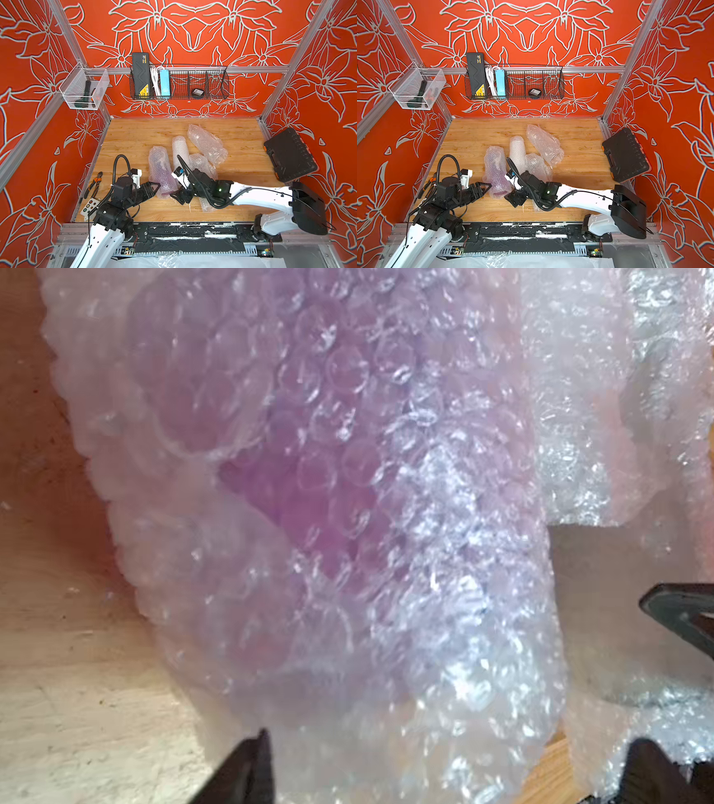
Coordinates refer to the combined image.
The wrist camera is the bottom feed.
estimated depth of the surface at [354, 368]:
0.115 meters
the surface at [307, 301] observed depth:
0.112 meters
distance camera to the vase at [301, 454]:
0.119 meters
